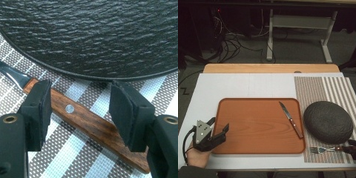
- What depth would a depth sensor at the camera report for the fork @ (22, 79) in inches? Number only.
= 4.9
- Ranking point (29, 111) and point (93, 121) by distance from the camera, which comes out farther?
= point (93, 121)
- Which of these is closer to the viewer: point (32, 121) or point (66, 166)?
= point (32, 121)
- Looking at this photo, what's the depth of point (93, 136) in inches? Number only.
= 4.2
